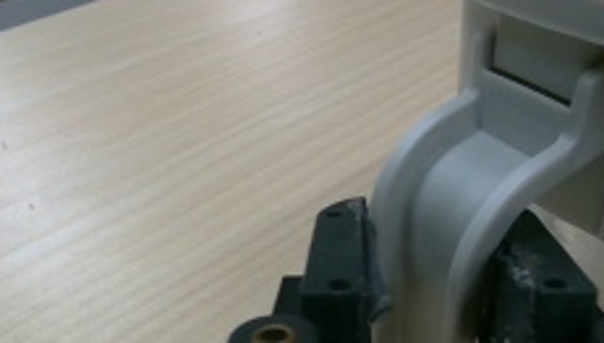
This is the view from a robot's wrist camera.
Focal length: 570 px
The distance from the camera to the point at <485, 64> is 7.8 centimetres.
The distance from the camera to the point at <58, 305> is 19.8 centimetres.
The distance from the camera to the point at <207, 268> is 20.1 centimetres.
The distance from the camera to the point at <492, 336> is 8.1 centimetres.
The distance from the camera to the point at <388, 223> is 8.4 centimetres.
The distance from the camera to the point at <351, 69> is 30.0 centimetres.
